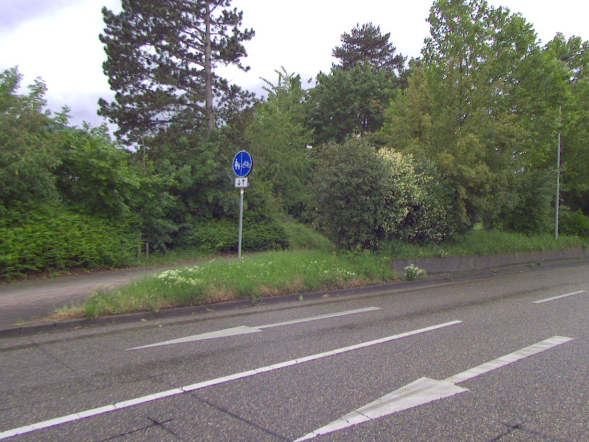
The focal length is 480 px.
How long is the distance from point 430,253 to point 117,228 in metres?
9.54

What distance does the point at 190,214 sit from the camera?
22779 mm

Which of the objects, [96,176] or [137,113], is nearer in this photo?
[96,176]

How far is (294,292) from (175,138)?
37.8 feet

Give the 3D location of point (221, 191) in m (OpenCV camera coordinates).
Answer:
(-2.98, -1.17, 19.49)

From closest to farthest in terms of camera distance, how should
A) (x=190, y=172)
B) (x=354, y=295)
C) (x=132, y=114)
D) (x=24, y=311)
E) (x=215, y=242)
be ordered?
(x=24, y=311) → (x=354, y=295) → (x=215, y=242) → (x=190, y=172) → (x=132, y=114)

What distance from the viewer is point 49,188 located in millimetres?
11965

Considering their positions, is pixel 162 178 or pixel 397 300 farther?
pixel 162 178

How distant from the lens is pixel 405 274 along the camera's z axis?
42.2ft

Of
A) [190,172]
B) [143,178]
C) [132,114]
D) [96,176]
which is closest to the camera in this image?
[96,176]

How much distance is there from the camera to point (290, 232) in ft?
74.4

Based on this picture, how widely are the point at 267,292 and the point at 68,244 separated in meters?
6.47

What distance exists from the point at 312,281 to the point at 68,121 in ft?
32.0

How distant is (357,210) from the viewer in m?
13.0

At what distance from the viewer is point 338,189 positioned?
41.3 feet

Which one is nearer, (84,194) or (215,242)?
(84,194)

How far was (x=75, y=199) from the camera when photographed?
14.9 metres

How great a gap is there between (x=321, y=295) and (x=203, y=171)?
420 inches

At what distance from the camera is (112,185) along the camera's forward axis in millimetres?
14002

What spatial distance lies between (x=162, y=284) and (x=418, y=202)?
858 cm

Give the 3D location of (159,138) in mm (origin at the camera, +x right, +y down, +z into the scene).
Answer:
(-5631, -3325, 19962)

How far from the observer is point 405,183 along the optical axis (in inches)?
538

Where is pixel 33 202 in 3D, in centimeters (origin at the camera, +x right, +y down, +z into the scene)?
(-654, -45, 1202)
